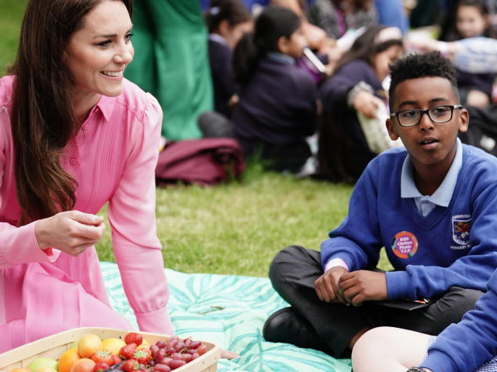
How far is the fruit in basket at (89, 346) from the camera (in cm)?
229.5
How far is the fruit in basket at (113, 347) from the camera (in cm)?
230.7
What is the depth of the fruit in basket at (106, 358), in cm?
221.5
